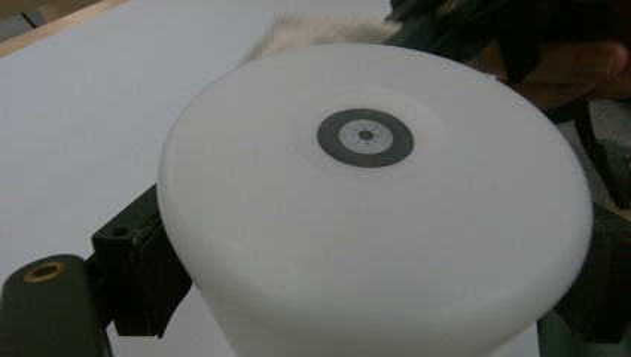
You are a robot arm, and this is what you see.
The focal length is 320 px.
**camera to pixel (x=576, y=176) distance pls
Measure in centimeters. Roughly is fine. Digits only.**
6

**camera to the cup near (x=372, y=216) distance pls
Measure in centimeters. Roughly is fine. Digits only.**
5

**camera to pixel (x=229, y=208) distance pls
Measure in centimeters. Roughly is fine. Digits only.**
6

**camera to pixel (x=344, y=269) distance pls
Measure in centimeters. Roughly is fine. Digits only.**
5

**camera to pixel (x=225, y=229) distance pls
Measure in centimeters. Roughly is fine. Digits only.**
5

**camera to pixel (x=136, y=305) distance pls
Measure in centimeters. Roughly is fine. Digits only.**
7

